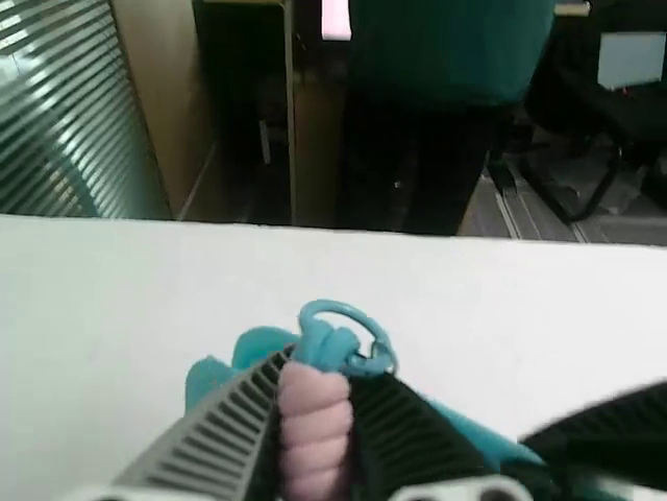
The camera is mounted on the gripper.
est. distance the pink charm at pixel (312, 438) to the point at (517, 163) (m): 2.197
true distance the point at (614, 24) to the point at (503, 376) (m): 1.537
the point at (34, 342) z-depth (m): 0.394
